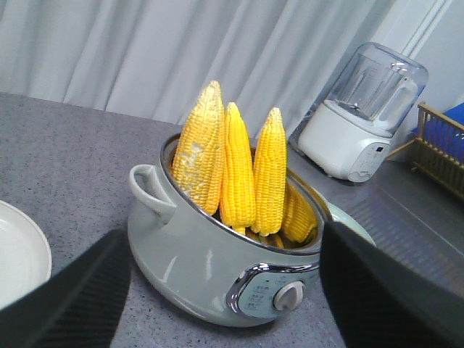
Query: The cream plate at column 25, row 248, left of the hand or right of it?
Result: Left
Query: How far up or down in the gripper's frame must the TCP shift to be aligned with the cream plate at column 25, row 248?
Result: Down by 0.150 m
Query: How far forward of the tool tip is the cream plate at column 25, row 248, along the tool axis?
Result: 0.215 m
